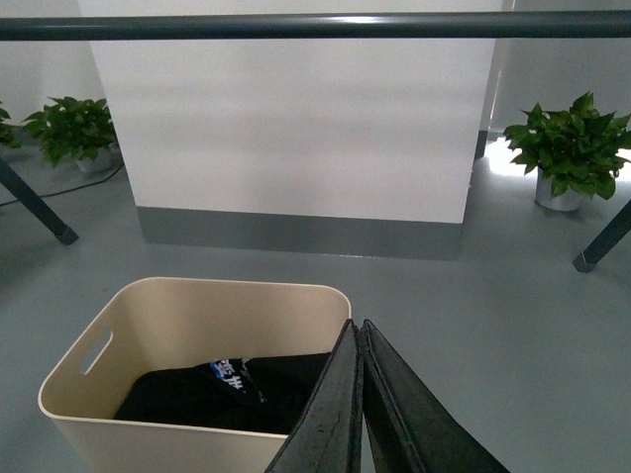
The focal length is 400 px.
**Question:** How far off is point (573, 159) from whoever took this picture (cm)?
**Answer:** 116.6 cm.

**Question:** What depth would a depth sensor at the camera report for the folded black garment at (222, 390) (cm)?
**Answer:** The folded black garment at (222, 390) sits about 62.8 cm away.

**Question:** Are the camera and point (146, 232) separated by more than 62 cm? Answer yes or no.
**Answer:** yes

